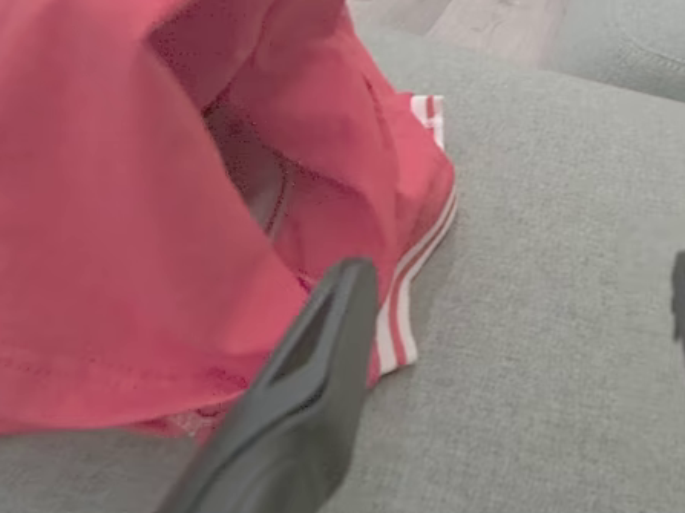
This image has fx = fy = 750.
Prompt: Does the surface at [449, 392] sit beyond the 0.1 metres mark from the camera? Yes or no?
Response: Yes.

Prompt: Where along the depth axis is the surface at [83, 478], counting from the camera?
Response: 21.9 centimetres.

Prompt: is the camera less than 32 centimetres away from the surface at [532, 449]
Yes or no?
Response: Yes.

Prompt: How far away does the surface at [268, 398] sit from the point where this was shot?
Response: 8.5 centimetres.

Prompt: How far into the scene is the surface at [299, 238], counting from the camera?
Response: 22.6 centimetres.

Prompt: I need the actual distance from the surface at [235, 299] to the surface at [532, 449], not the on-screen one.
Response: 9.8 centimetres.

